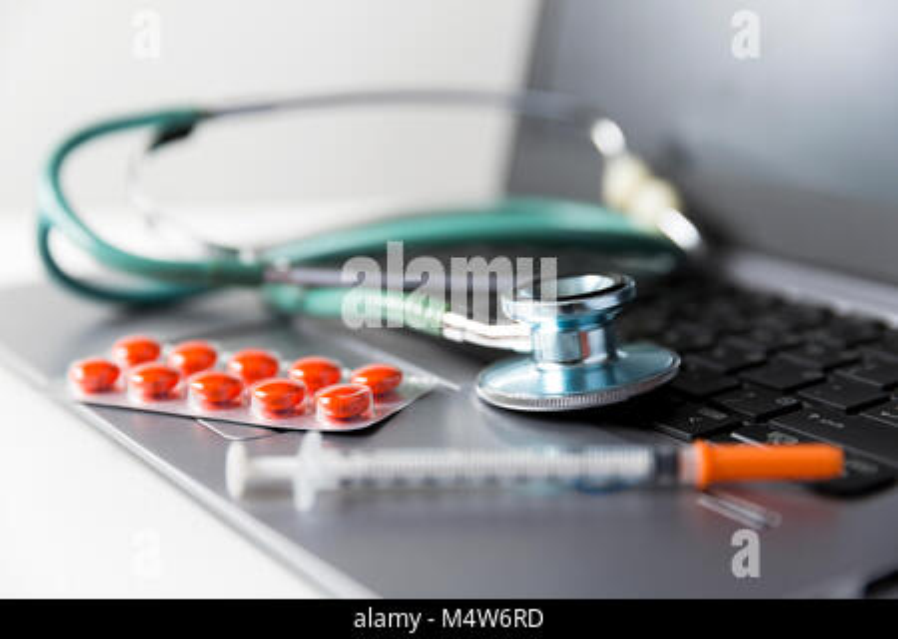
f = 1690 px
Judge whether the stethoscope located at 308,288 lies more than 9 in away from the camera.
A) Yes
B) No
A) Yes
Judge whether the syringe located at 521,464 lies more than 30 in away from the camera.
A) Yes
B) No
B) No
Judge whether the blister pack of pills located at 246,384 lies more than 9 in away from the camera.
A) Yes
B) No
A) Yes
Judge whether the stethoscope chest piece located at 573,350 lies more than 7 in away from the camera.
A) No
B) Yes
B) Yes
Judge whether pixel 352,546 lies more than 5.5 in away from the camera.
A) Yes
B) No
A) Yes
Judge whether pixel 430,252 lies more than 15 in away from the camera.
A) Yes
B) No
A) Yes
